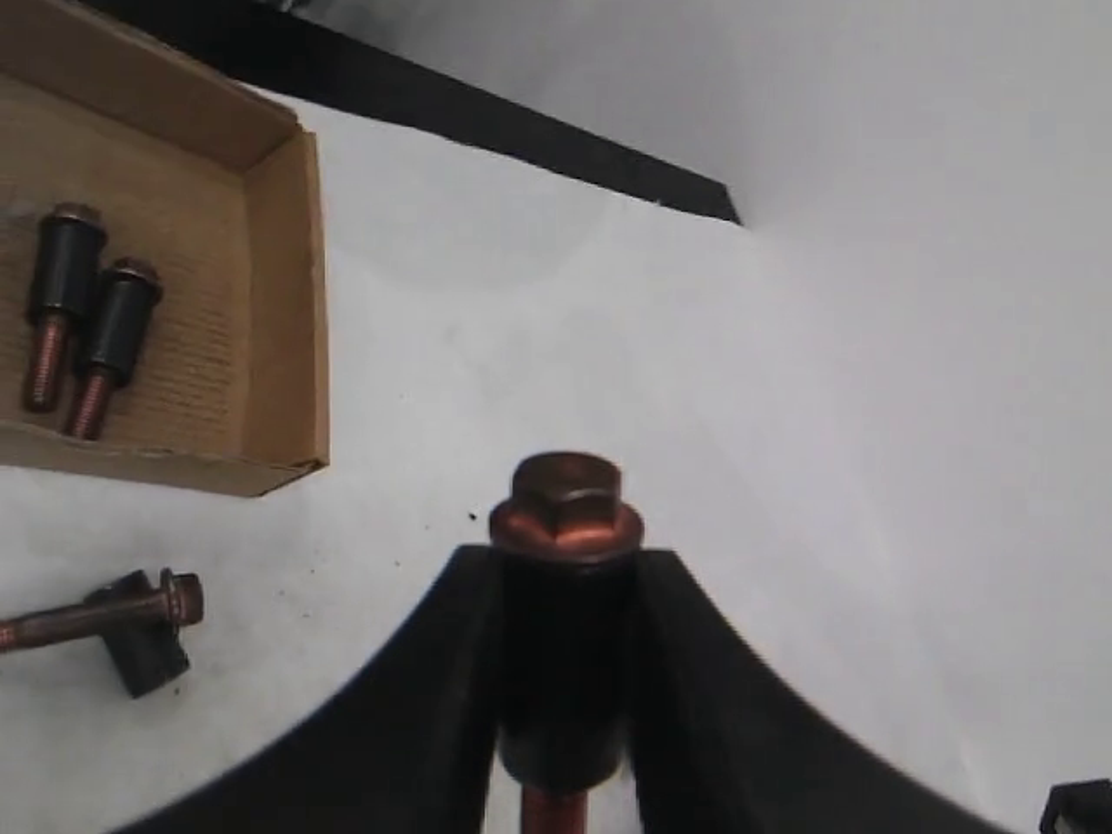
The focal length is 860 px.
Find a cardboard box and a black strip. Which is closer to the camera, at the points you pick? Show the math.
Cardboard box: at (195, 165), depth ≈ 35.8 cm
Black strip: at (256, 44), depth ≈ 42.3 cm
Comparison: 35.8 < 42.3
Answer: cardboard box
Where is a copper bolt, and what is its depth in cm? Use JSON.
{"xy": [562, 808], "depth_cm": 11.7}
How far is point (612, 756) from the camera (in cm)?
11.4
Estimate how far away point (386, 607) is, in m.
0.339
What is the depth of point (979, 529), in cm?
68.6
